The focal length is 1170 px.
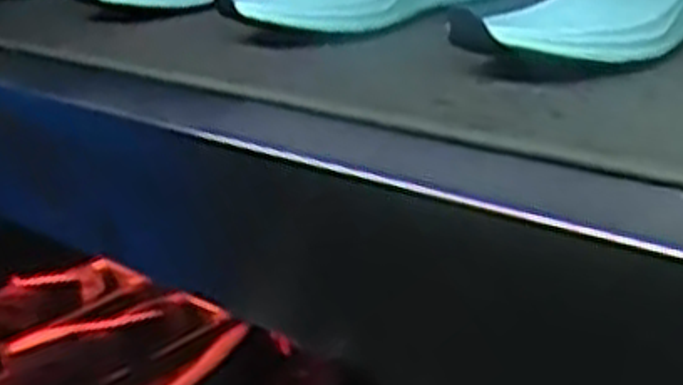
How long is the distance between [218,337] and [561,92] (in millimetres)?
821

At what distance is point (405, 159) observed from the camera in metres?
0.462

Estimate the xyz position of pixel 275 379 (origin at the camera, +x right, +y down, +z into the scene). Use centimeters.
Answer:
(-7.0, 20.0, 126.7)

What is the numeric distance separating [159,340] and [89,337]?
0.081 metres

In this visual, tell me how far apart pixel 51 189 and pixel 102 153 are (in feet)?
0.262

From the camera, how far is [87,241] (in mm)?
849

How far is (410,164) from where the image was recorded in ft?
1.510

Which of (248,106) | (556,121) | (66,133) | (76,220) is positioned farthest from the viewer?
(76,220)

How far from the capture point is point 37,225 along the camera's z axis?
31.53 inches

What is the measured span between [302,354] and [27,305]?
1.583 ft

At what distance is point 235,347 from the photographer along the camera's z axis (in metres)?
1.237

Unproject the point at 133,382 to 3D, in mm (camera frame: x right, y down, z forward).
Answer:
(-245, 223, 1404)

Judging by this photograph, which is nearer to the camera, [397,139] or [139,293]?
[397,139]

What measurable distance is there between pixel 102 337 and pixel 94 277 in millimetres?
204

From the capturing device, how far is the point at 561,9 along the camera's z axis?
0.553 m

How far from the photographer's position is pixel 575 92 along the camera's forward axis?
506mm

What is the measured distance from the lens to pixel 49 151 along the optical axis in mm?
718

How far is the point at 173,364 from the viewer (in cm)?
137.1

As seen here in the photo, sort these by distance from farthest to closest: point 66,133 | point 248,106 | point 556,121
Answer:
1. point 66,133
2. point 248,106
3. point 556,121

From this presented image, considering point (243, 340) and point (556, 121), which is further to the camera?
point (243, 340)

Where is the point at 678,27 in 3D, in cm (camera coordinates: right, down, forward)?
(15.9, -7.8, 54.1)

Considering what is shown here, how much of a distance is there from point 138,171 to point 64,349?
0.690 meters

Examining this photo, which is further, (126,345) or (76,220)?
(126,345)
